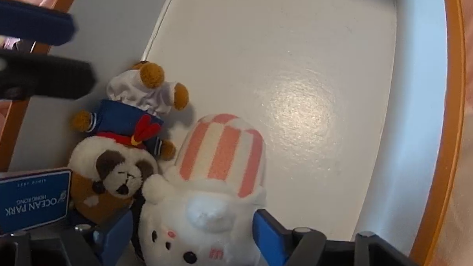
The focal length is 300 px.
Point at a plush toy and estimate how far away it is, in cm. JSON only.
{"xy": [140, 96], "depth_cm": 19.8}
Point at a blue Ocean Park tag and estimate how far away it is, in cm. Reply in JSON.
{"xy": [31, 200], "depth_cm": 16.3}
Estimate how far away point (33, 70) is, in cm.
9.3
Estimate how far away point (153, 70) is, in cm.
19.0
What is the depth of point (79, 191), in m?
0.187
